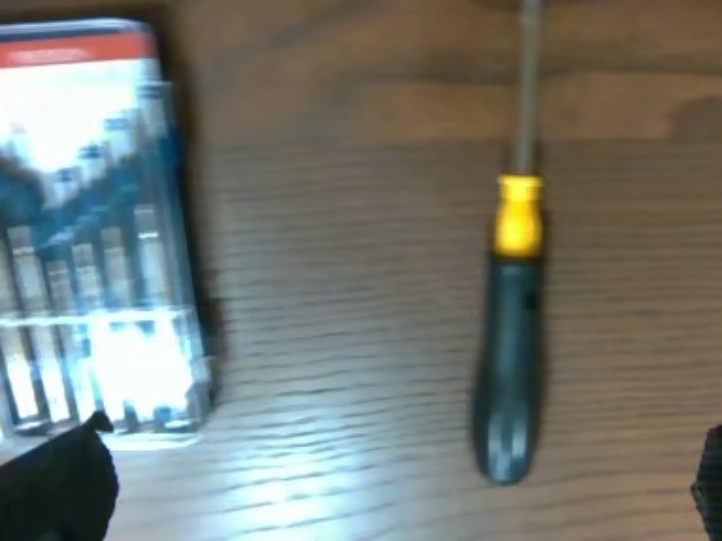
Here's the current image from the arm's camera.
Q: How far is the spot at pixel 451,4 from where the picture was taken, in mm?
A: Roughly 170 mm from the viewpoint.
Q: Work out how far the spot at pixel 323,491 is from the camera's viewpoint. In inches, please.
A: Its depth is about 8.8 in.
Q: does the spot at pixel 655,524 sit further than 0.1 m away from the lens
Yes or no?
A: yes
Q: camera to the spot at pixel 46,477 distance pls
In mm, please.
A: The depth is 85 mm.
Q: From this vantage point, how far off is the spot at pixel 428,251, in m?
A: I'd say 0.193 m.
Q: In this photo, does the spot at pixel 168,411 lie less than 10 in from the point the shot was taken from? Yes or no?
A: yes
